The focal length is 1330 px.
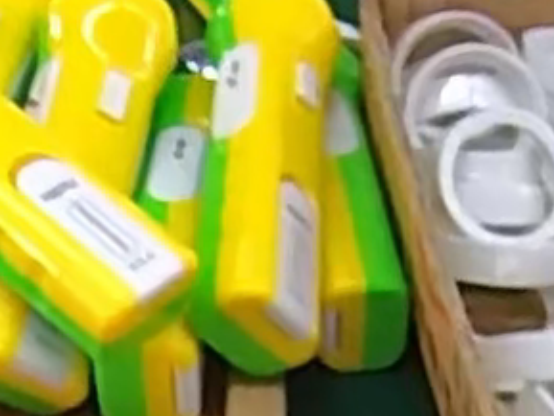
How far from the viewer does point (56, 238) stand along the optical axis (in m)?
0.395

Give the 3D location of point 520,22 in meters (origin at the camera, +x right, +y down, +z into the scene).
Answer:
(0.103, -0.078, 0.562)

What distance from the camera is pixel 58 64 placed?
484 mm

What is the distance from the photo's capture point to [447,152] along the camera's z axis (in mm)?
477

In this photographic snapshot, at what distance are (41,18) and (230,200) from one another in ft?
0.414

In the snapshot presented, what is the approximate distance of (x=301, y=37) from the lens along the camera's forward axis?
503 mm

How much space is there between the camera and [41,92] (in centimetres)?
47.5

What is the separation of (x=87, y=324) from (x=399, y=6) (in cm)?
22.2

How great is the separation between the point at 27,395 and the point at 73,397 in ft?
0.049

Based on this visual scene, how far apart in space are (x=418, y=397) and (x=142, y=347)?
10.4 cm

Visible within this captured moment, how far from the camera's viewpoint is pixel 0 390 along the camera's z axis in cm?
43.5

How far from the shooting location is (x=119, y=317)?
15.29 inches

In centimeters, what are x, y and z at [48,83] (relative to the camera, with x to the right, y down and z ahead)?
(-8.2, -4.5, 47.8)

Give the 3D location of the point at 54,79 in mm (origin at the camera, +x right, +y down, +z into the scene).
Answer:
(-80, -46, 480)

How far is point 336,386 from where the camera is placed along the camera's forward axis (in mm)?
466

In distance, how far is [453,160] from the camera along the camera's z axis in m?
0.478
